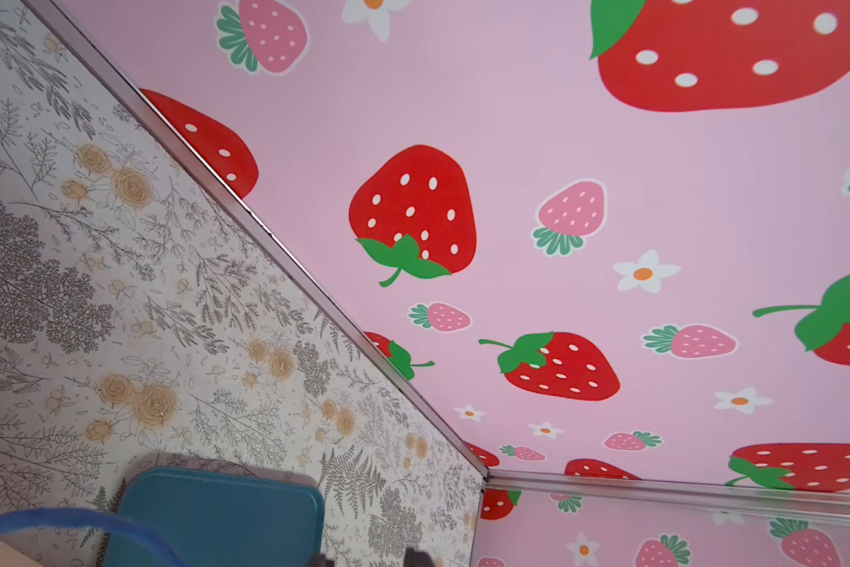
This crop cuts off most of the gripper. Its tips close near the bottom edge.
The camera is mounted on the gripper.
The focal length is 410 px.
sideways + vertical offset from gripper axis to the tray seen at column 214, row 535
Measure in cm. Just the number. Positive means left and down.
(17.4, 29.8)
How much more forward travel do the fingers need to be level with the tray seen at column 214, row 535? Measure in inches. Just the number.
9.6
